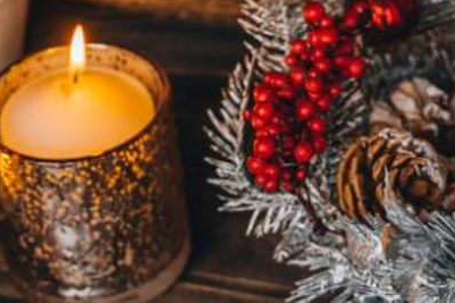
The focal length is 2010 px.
How far is the christmas wreath at (413, 139) away from the lit candle in glass holder at (86, 174)?
=> 121 mm
